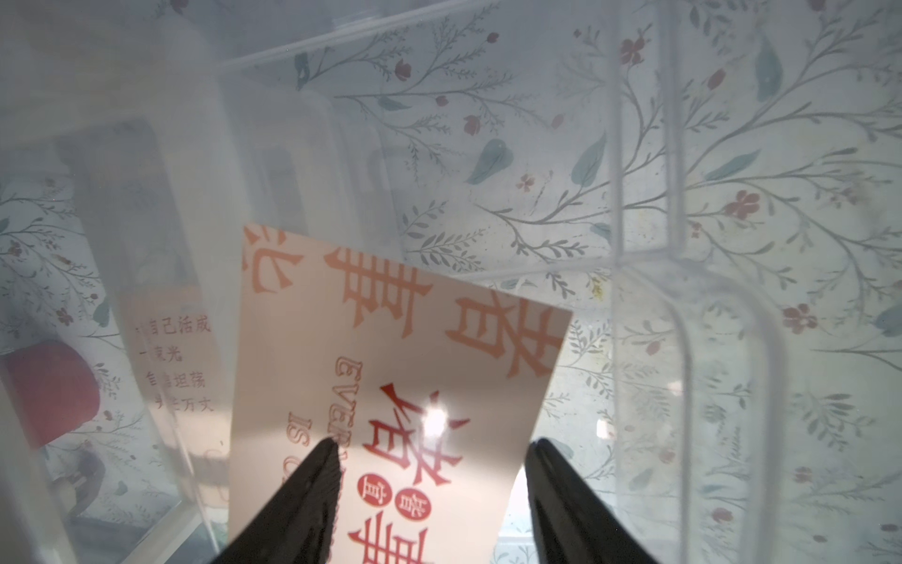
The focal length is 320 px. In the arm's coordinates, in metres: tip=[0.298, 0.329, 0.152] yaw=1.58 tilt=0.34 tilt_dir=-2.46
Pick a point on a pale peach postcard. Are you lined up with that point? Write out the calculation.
Pale peach postcard: at (402, 361)
Where the gripper would land: (439, 458)
Offset right in the image: about -0.012 m
Offset up in the image: about 0.027 m
Image right, in the arm's axes = (cos(yaw), sin(yaw)) = (cos(1.58), sin(1.58)) = (-0.009, 1.000)
Image up, in the arm's axes = (-sin(yaw), cos(yaw)) = (-1.000, -0.009)
Move = offset right * image right + offset up * image up = -0.012 * (-0.009, 1.000) + 0.027 * (-1.000, -0.009) = (-0.027, -0.012) m
New position = tip + move = (0.298, 0.329) + (-0.027, -0.012) = (0.271, 0.317) m
Distance to move = sqrt((-0.027)^2 + (-0.012)^2) = 0.030 m
Lined up (within 0.02 m)? 0.030 >= 0.02, so no
